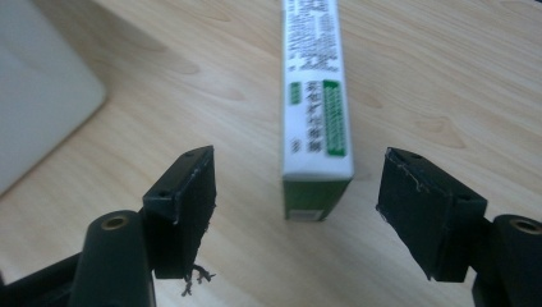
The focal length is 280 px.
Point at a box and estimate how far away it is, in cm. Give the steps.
Position in the image: (317, 146)
Endpoints: (283, 110), (347, 110)
Apparent size = 347 − 283 = 64 px
Physical size ≈ 2.7 cm
Depth = focal length × physical size ÷ apparent size = 280 × 2.7 ÷ 64 = 11.8 cm
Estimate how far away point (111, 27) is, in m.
0.266
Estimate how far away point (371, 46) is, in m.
0.248
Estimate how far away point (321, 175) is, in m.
0.106
